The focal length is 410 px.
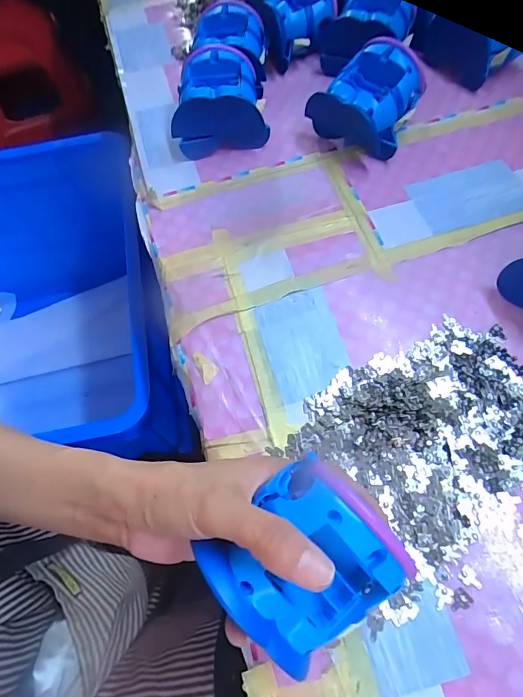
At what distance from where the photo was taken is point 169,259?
39.6 cm

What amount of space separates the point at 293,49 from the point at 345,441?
534 mm

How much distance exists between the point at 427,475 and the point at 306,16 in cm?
58.4

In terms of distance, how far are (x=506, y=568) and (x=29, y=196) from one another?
0.816 metres

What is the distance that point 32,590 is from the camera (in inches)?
13.41

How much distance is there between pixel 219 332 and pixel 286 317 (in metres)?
0.060

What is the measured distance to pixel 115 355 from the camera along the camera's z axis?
851mm

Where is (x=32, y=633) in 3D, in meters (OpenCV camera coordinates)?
(-0.189, 0.236, 0.338)

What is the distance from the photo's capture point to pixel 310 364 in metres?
0.339

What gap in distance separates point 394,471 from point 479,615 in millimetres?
98

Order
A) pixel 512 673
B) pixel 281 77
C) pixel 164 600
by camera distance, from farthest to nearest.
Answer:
pixel 281 77
pixel 164 600
pixel 512 673

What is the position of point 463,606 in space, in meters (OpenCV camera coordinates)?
(0.130, 0.166, 0.262)

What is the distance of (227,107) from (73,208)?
456 mm

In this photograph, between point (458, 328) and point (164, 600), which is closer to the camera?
point (458, 328)

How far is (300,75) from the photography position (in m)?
0.556

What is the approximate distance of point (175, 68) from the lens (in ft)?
1.870

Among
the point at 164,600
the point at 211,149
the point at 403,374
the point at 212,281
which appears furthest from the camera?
the point at 211,149

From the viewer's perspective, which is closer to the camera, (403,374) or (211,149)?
(403,374)

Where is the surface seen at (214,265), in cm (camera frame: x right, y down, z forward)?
(-4.4, -7.8, 38.5)

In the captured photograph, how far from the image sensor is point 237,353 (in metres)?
0.346

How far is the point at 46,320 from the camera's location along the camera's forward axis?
0.896 meters

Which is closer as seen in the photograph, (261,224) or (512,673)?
(512,673)

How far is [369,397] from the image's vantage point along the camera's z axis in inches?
12.61
